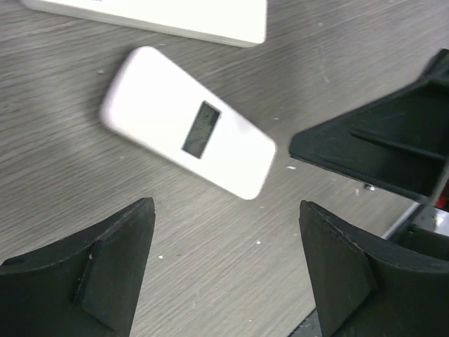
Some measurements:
- Is the white remote at (162,110) left or right of the gripper, and by how much? Give it in mm.
= left 39
- Distance from the jaw tips to the white remote at (162,110) along the approach axis? Give it in mm.
= 65
